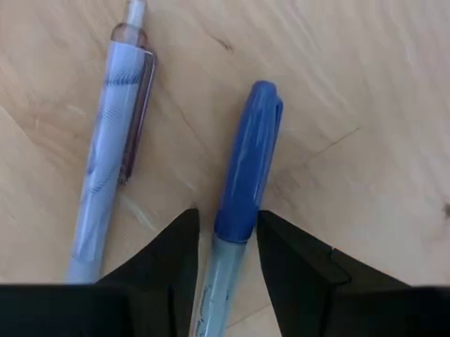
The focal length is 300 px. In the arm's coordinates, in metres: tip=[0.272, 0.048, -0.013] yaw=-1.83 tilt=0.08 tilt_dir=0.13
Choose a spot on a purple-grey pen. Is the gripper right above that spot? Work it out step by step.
Purple-grey pen: pixel (110, 160)
Spot straight below the gripper: (225, 220)
Error right in the picture ≈ -0.038 m
Error up in the picture ≈ 0.024 m
Picture right, in the arm's axes = (cos(yaw), sin(yaw)) = (cos(-1.83), sin(-1.83)) = (-0.256, -0.967)
Picture up, in the arm's axes = (-sin(yaw), cos(yaw)) = (0.967, -0.256)
Move = error right × picture right + error up × picture up = -0.038 × (-0.256, -0.967) + 0.024 × (0.967, -0.256) = (0.033, 0.031) m
New position = tip + move = (0.272, 0.048) + (0.033, 0.031) = (0.305, 0.079) m
Distance to move = √(0.033² + 0.031²) = 0.045 m
Lined up (within 0.02 m)? 0.045 ≥ 0.02, so no
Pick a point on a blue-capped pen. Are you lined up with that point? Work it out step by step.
Blue-capped pen: pixel (247, 178)
Spot straight below the gripper: (225, 220)
Error right in the picture ≈ 0.005 m
Error up in the picture ≈ 0.019 m
Picture right, in the arm's axes = (cos(yaw), sin(yaw)) = (cos(-1.83), sin(-1.83)) = (-0.256, -0.967)
Picture up, in the arm's axes = (-sin(yaw), cos(yaw)) = (0.967, -0.256)
Move = error right × picture right + error up × picture up = 0.005 × (-0.256, -0.967) + 0.019 × (0.967, -0.256) = (0.017, -0.010) m
New position = tip + move = (0.272, 0.048) + (0.017, -0.010) = (0.289, 0.038) m
Distance to move = √(0.017² + (-0.010)²) = 0.01972 m
Lined up (within 0.02 m)? 0.01972 < 0.02, so yes
